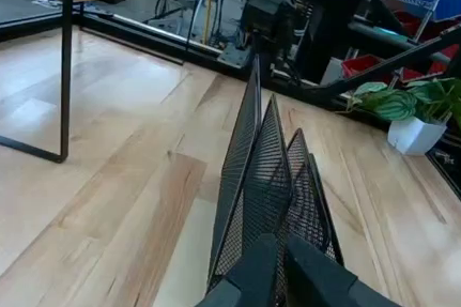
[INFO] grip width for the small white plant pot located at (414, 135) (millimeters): 89
